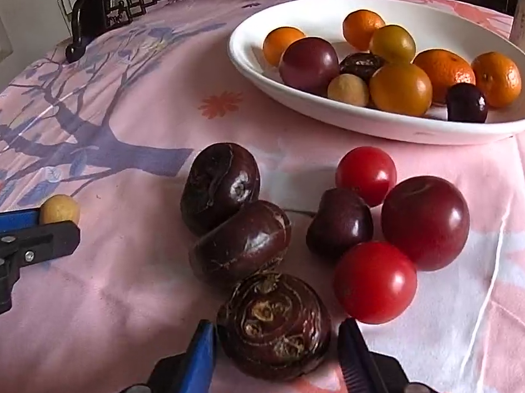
Considering the gripper fingers open to 50 mm, is the dark fruit at pixel (272, 326) narrow enough to fit between them? Answer yes or no.
yes

In the image, to move the white oval plate at pixel (316, 16) to the dark fruit at pixel (272, 326), is the direction down or up?
down

Camera-relative depth: does the white oval plate at pixel (316, 16) move closer or farther to get to the dark fruit at pixel (272, 326)?
closer

